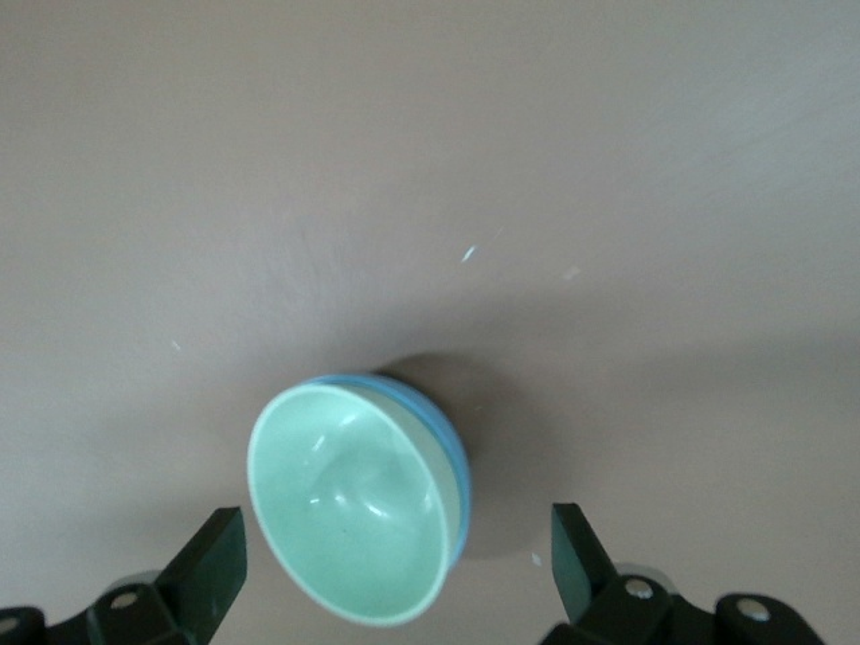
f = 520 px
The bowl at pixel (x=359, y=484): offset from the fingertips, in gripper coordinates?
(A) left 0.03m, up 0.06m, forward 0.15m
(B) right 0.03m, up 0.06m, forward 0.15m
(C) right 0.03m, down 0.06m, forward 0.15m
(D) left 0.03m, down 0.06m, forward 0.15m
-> (D)
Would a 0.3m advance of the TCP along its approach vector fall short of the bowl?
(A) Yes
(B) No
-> (B)
